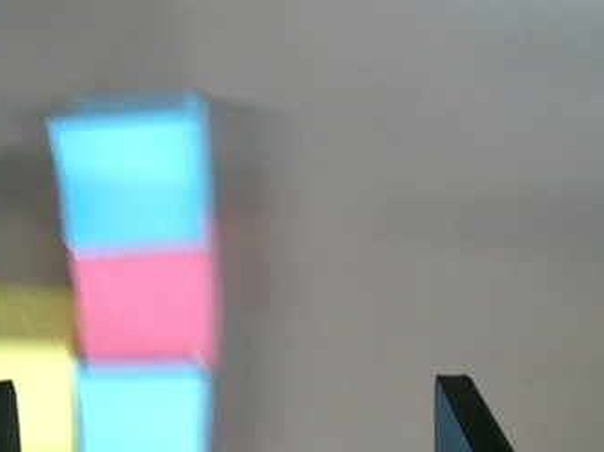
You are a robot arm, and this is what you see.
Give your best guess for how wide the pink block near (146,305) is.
6.4 cm
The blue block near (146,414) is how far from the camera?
33.3 cm
